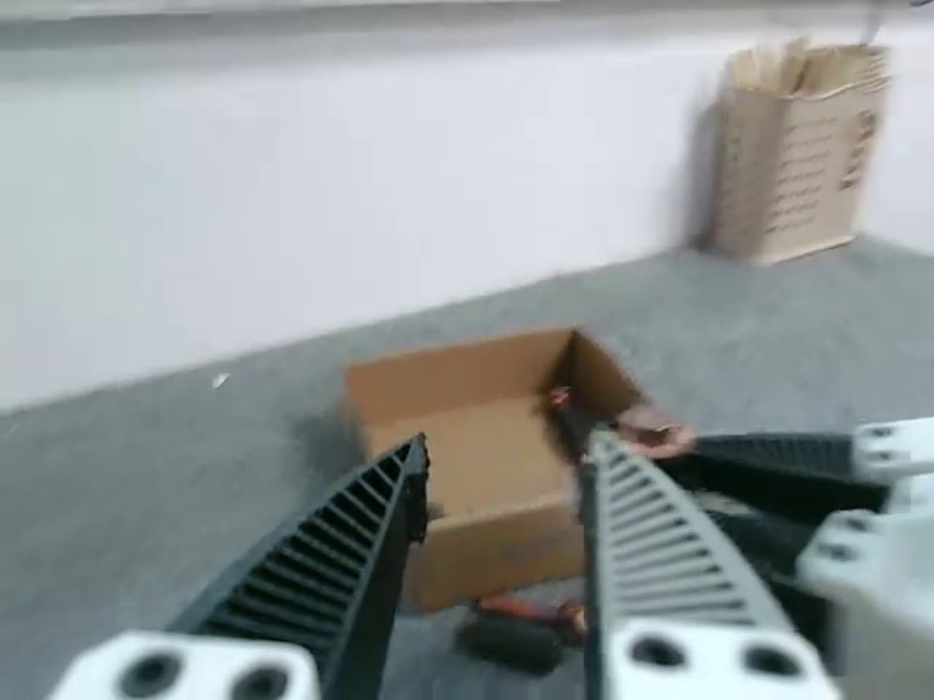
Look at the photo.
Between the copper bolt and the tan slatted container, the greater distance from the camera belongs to the tan slatted container.
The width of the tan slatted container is 0.147m.
